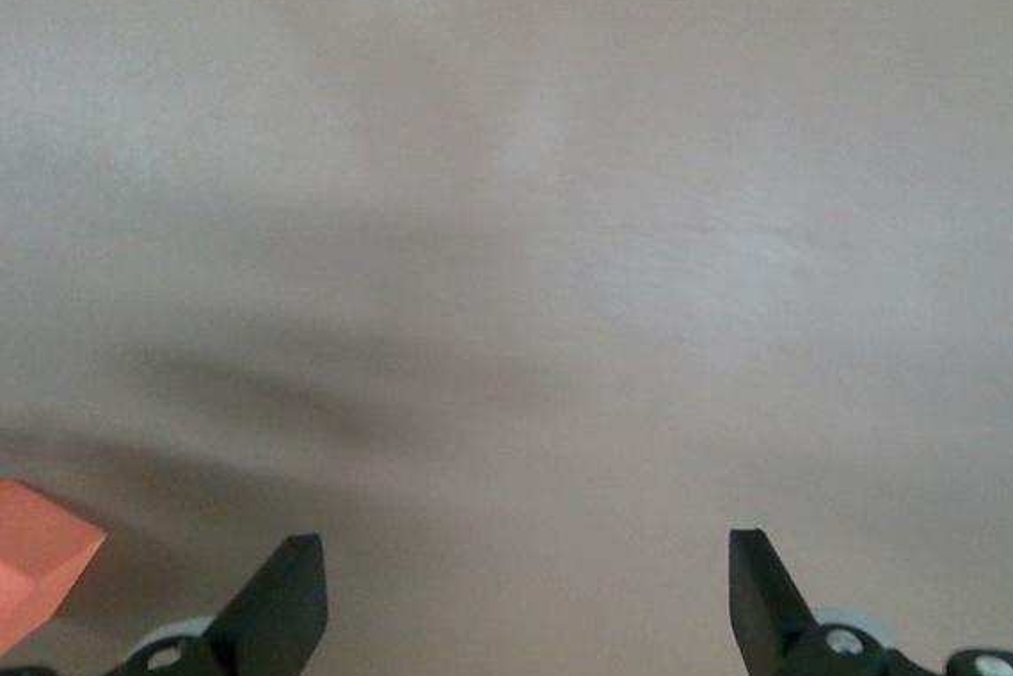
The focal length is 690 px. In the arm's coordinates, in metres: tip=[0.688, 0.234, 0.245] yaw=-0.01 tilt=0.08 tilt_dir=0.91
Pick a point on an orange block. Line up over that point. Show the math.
Orange block: at (36, 564)
Where the gripper would land: (532, 367)
Gap right in the picture ~ -0.268 m
Gap up in the picture ~ -0.094 m
Picture right, in the arm's axes = (cos(yaw), sin(yaw)) = (cos(-0.01), sin(-0.01)) = (1.000, -0.010)
Picture up, in the arm's axes = (-sin(yaw), cos(yaw)) = (0.010, 1.000)
Move = gap right * picture right + gap up * picture up = -0.268 * (1.000, -0.010) + (-0.094) * (0.010, 1.000) = (-0.269, -0.091) m
Target = tip + move = (0.688, 0.234) + (-0.269, -0.091) = (0.419, 0.143) m
Distance to move = sqrt((-0.269)**2 + (-0.091)**2) = 0.284 m
Already lined up (within 0.02 m)? 0.284 >= 0.02, so no
